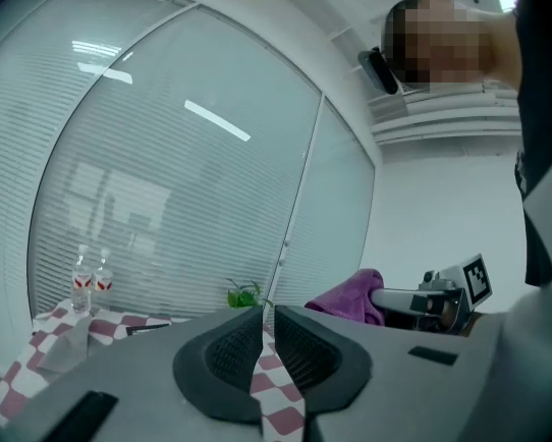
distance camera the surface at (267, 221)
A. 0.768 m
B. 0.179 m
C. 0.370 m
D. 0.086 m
A. 0.768 m
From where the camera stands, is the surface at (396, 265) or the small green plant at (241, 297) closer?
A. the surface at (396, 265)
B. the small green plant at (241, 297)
B. the small green plant at (241, 297)
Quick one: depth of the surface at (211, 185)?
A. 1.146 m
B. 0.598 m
B. 0.598 m
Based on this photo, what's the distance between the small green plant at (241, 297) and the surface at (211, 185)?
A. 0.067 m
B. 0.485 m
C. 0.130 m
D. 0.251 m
B. 0.485 m
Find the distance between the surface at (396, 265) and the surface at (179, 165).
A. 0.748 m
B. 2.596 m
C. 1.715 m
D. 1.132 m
C. 1.715 m
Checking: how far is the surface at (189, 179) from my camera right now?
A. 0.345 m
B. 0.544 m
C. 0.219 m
B. 0.544 m
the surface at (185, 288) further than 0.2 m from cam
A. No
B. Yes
B. Yes
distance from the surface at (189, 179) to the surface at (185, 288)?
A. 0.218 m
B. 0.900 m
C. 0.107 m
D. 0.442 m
D. 0.442 m
